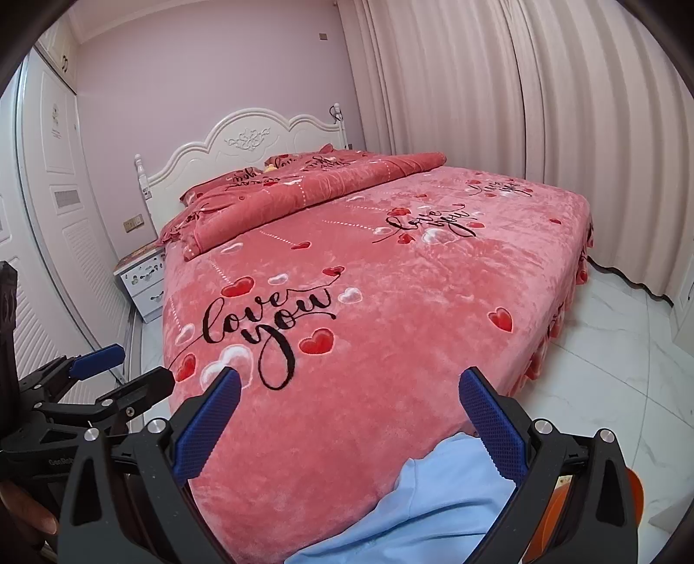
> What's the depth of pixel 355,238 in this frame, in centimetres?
72.8 cm
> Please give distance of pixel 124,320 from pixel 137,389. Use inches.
70.6 in
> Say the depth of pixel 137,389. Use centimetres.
10.3 cm
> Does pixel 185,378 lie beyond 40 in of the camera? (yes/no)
No
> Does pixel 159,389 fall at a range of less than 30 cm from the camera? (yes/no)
Yes
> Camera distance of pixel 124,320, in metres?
1.296 m
